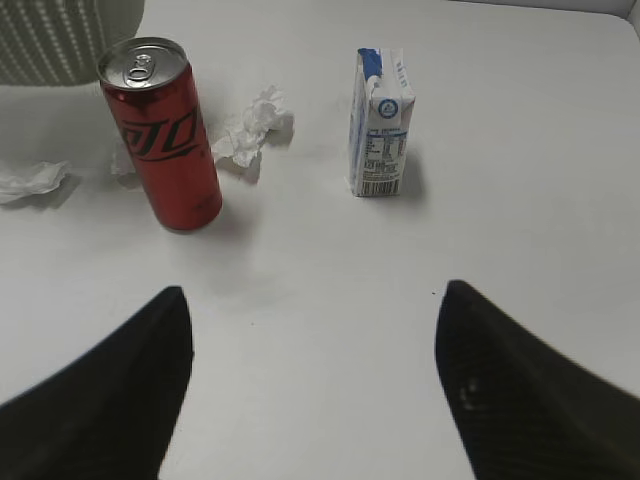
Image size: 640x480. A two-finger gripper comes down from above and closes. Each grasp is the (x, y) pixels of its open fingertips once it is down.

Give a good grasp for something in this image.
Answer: [[93, 116], [212, 90]]

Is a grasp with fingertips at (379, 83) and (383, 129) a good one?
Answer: No

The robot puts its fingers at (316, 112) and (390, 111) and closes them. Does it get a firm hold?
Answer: No

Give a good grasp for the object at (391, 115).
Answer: [[344, 107], [416, 103]]

